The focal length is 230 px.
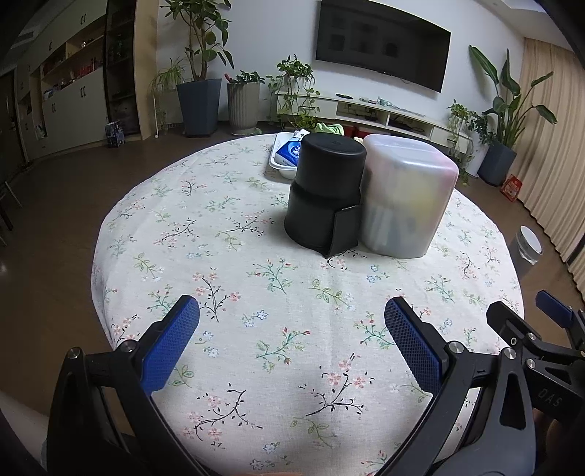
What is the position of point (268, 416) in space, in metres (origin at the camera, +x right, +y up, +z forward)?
(-0.016, -0.132, 0.124)

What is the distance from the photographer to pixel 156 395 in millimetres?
120

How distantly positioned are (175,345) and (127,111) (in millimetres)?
2687

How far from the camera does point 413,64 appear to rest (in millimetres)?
1491

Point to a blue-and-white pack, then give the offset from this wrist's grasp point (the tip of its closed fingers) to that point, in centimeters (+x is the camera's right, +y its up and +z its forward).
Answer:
[289, 150], offset (-0.2, 17.3, 22.8)

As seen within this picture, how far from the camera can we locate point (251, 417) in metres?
0.122

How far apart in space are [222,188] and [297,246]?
0.162 m

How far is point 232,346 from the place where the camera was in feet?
0.543

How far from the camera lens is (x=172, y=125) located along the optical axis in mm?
2009

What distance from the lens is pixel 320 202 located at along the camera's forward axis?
0.735ft

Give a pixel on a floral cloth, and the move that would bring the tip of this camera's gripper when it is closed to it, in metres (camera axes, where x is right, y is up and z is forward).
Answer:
(256, 286), offset (-0.033, -0.016, 0.083)

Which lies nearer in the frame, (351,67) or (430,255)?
(430,255)

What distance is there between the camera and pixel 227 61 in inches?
60.01

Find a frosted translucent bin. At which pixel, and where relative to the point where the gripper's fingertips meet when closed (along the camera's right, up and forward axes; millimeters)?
[406, 200], offset (118, 69, 77)

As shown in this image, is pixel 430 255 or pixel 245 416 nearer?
pixel 245 416

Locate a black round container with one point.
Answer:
[324,190]

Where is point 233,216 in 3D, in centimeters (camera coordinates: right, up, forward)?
(-7.5, 2.2, 28.8)

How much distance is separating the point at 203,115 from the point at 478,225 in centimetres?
204.0

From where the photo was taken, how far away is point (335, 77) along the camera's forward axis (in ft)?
5.690

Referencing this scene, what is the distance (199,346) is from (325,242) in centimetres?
16.6

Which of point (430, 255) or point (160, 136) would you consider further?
point (160, 136)
